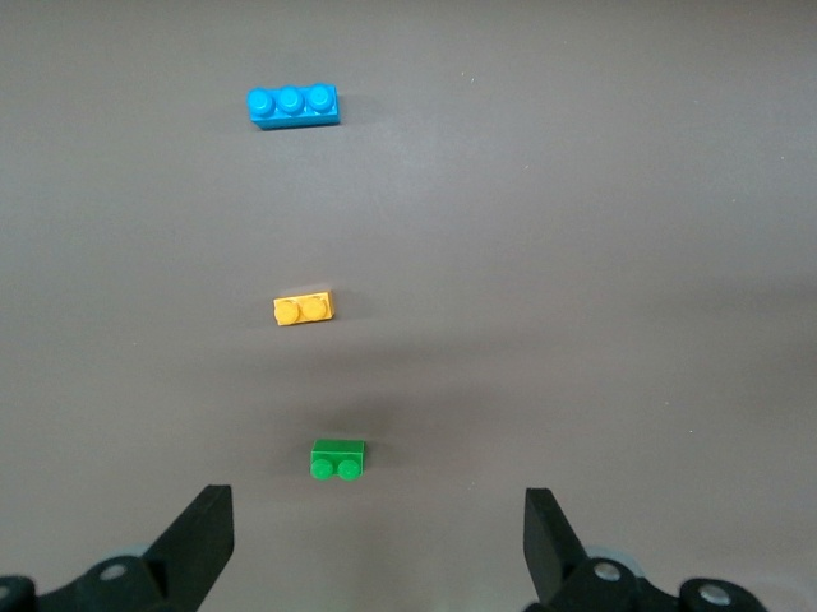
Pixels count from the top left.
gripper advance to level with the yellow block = 40 centimeters
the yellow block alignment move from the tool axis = 11 centimeters left / 3 centimeters up
